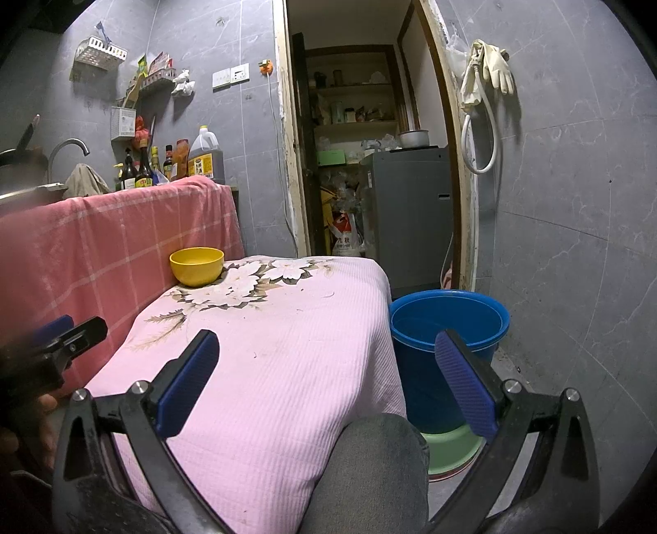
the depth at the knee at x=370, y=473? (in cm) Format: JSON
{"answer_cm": 15.0}

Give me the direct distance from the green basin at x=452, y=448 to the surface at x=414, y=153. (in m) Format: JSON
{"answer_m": 1.299}

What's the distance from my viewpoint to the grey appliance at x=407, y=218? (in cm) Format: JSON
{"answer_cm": 129.3}

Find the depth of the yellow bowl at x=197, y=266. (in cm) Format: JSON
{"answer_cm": 50.2}

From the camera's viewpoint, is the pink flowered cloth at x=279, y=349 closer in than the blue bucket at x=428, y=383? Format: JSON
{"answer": true}

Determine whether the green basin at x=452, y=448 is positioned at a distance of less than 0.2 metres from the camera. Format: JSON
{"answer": false}

